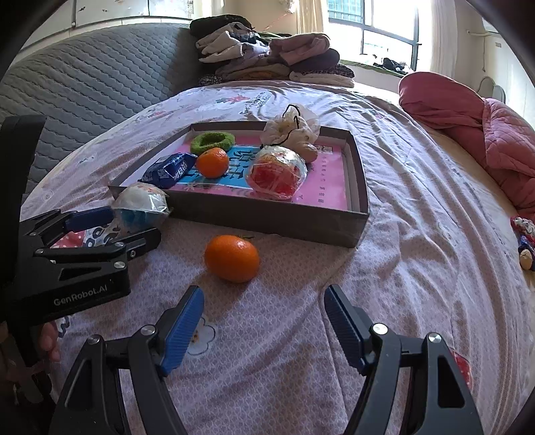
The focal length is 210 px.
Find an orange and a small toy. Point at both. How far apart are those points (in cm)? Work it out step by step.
Orange: at (233, 259), depth ≈ 13.3 cm
Small toy: at (201, 141), depth ≈ 31.1 cm
Offset across the image ≈ 19.4 cm
Depth offset = 31.1 - 13.3 = 17.8 cm
Distance = √(offset across the image² + depth offset²) = √(19.4² + 17.8²) = 26.3 cm
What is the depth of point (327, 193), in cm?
21.0
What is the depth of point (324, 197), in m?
0.20
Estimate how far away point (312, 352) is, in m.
0.11
